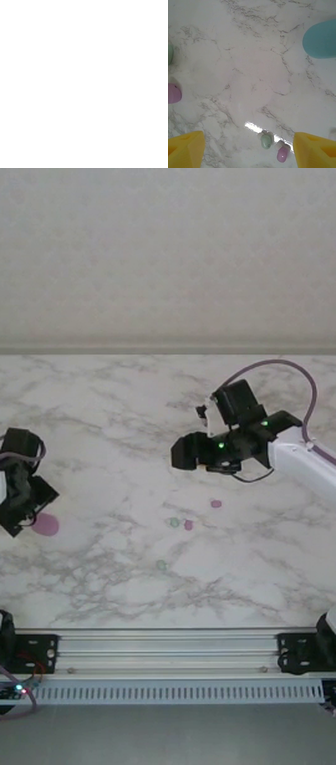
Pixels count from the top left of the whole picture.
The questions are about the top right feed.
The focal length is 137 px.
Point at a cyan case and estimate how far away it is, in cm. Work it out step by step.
Location: (332, 38)
Opposite edges: (329, 20), (335, 57)
Apparent size = sqrt((335 - 329)**2 + (57 - 20)**2) = 37 px
Actual size ~ 4.1 cm
Depth = focal length * actual size / apparent size = 137 * 4.1 / 37 = 15.2 cm
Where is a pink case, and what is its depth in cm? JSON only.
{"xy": [171, 92], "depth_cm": 32.8}
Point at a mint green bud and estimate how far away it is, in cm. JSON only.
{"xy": [265, 141], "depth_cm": 21.3}
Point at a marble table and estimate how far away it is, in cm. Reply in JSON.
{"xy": [241, 70], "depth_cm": 24.6}
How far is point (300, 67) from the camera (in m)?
0.192
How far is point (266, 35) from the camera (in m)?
0.217
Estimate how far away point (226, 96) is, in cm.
26.8
